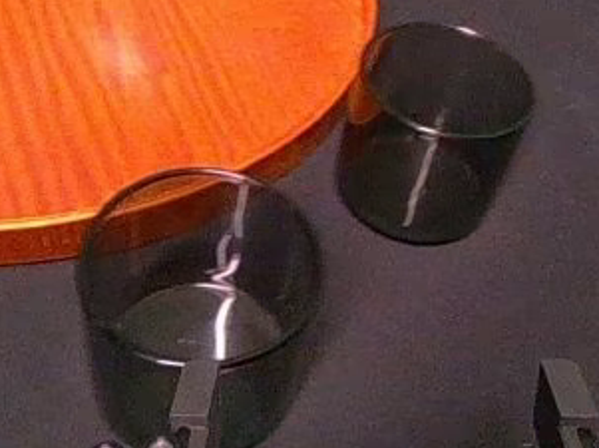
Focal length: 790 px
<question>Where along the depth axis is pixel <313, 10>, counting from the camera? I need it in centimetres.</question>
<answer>38.2 centimetres</answer>
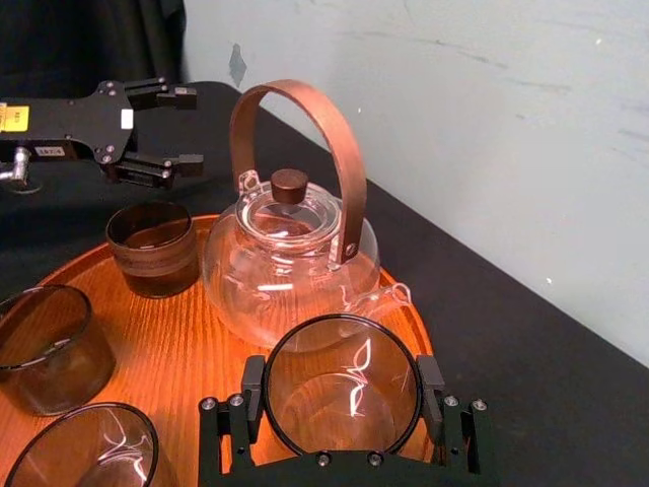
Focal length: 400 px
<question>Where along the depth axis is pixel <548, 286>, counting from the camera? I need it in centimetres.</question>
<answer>38.1 centimetres</answer>
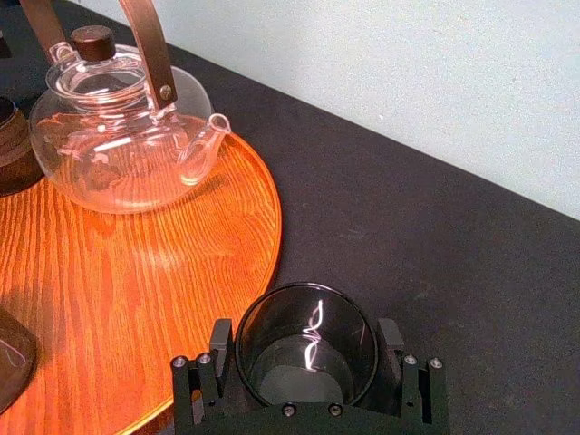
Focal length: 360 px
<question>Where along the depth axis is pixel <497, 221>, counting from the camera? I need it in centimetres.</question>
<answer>29.7 centimetres</answer>
